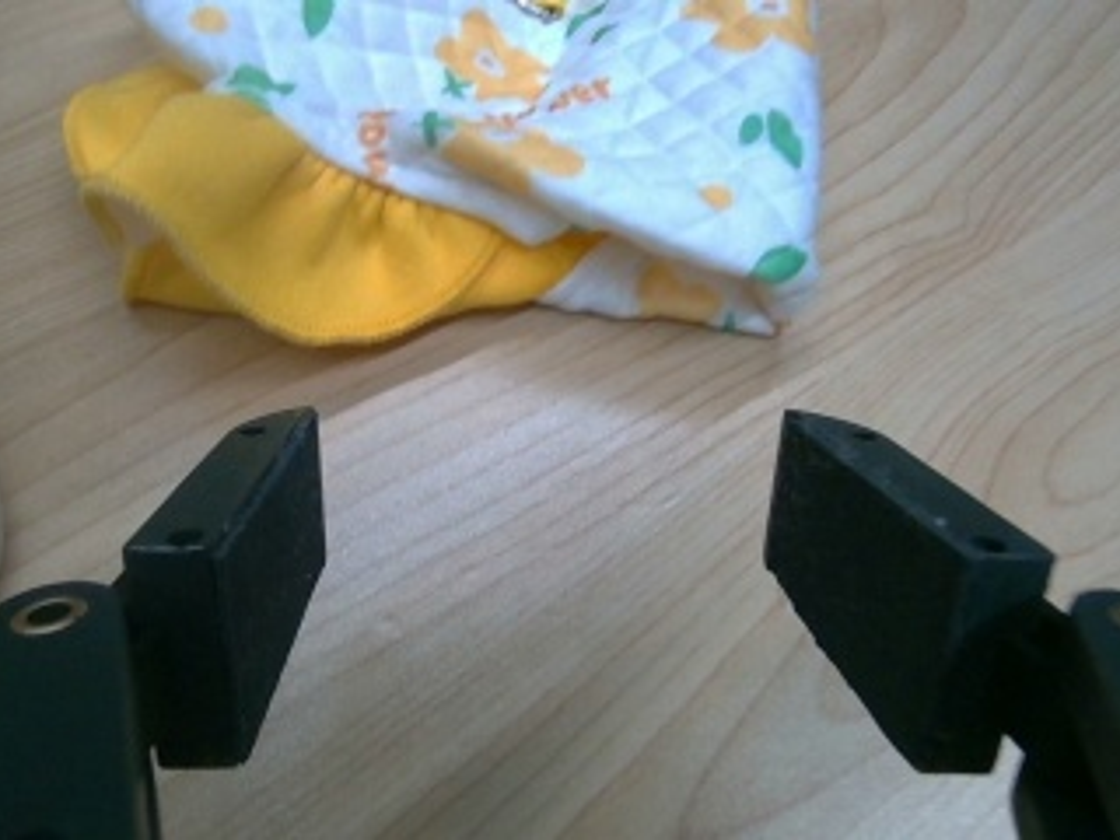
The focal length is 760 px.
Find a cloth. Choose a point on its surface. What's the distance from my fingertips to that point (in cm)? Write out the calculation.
Where the fingertips would meet: pixel (541, 471), depth: about 11.4 cm
Cloth: pixel (386, 166), depth: about 14.2 cm
Forward = object depth - fingertip depth = 14.2 - 11.4 = 2.8 cm
Right of the fingertips: about -2.6 cm
Down from the fingertips: about -5.5 cm
Distance = sqrt(forward^2 + right^2 + down^2) = sqrt(2.8^2 + (-2.6)^2 + (-5.5)^2) = 6.7 cm
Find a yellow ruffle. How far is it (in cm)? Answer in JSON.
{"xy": [257, 236], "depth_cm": 13.1}
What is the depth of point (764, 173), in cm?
14.5
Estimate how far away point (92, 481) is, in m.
0.136
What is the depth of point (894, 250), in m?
0.177
